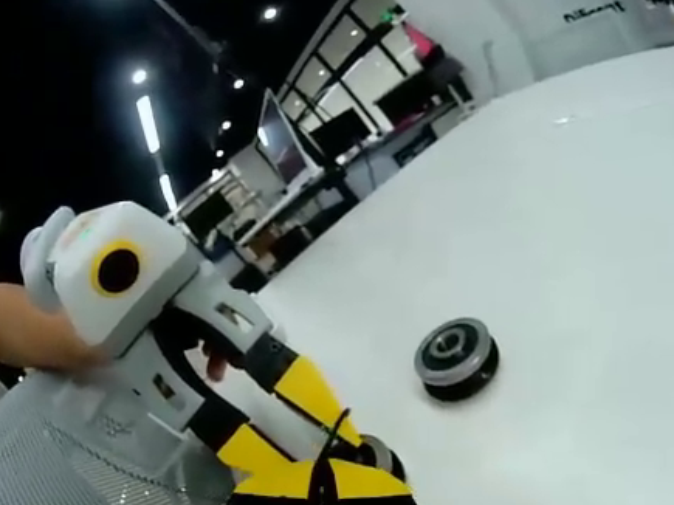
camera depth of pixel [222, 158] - 423.1 centimeters
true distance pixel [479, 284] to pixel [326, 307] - 18.0 centimeters
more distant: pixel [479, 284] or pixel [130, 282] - pixel [479, 284]
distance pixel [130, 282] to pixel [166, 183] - 457.5 centimeters
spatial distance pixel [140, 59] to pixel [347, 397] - 285.3 centimeters
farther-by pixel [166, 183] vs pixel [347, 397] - 380.4 centimeters
